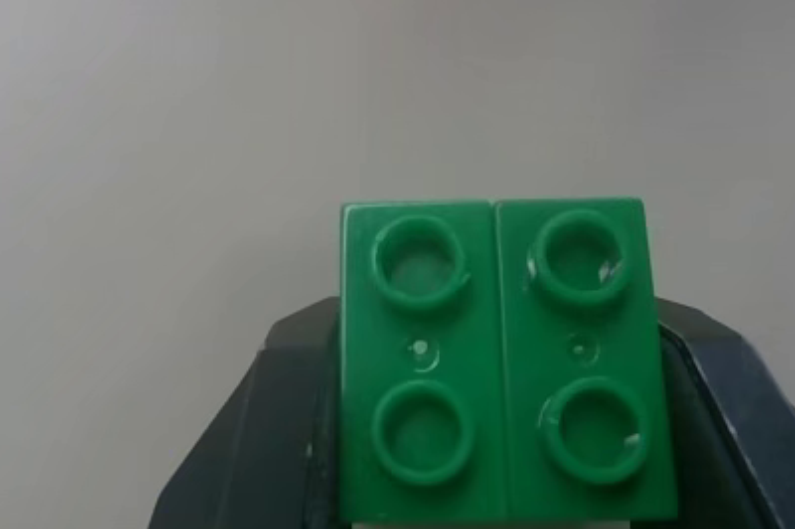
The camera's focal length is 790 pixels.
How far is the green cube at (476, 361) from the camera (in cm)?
7.9
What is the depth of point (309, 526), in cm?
6.3
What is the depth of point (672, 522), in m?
0.077
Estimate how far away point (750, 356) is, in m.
0.076
